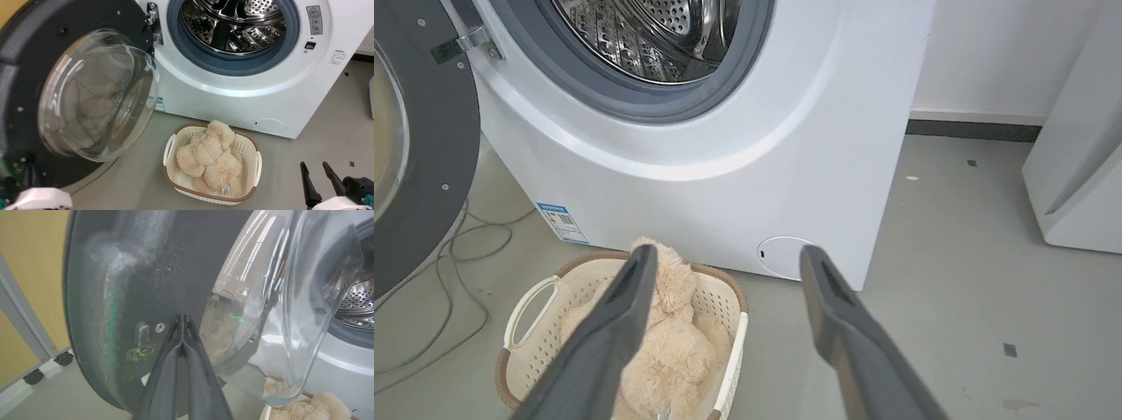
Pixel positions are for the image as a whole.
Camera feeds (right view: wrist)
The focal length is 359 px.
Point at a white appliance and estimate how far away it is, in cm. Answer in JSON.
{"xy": [1108, 122], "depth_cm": 47.0}
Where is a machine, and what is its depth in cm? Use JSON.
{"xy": [708, 157], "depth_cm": 48.6}
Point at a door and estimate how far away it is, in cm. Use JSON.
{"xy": [454, 122], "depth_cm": 45.3}
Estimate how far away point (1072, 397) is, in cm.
45.8
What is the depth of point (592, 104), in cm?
48.7
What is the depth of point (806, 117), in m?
0.382
